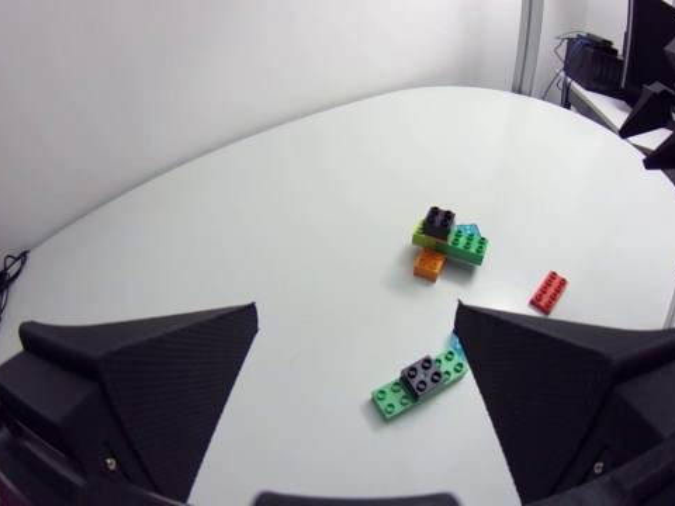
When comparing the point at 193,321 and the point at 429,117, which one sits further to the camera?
the point at 429,117

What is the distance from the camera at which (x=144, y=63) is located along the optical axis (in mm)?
485

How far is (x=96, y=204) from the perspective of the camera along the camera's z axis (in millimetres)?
604

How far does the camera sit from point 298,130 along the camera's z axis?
0.717 m

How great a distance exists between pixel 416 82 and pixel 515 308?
2.692 ft

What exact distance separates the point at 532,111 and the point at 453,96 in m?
0.243

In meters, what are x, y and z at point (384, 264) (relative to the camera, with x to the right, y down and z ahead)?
(0.061, 0.016, 0.413)

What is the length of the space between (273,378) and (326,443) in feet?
0.299

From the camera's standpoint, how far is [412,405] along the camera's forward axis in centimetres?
27.0

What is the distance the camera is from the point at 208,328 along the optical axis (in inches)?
3.03

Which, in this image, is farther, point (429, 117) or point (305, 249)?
point (429, 117)

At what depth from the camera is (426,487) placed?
22.7 cm

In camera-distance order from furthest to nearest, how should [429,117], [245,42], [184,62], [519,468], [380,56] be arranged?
[380,56], [429,117], [245,42], [184,62], [519,468]

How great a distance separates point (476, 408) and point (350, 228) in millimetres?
298

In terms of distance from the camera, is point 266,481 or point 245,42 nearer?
point 266,481

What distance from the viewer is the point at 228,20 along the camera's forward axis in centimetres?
52.1

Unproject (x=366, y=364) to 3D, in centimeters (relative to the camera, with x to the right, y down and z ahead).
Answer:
(2.9, 11.9, 32.3)

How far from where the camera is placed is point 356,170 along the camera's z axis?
0.570 meters

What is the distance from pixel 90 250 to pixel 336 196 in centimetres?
49.9

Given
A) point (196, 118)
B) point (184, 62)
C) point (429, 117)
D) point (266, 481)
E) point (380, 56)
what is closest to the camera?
point (266, 481)

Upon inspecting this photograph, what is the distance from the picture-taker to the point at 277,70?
0.663 m

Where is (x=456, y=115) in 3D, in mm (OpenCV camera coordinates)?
(299, -343, 713)

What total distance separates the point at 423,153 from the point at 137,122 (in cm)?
62.1
